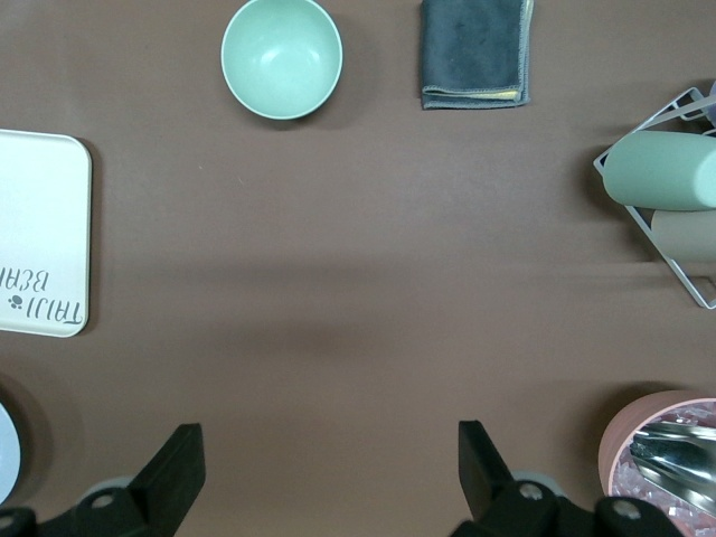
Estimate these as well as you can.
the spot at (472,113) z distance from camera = 51.4cm
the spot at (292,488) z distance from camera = 58.7cm
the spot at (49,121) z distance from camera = 55.7cm
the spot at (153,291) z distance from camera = 57.2cm
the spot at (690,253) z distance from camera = 43.4cm
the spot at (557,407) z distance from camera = 54.6cm
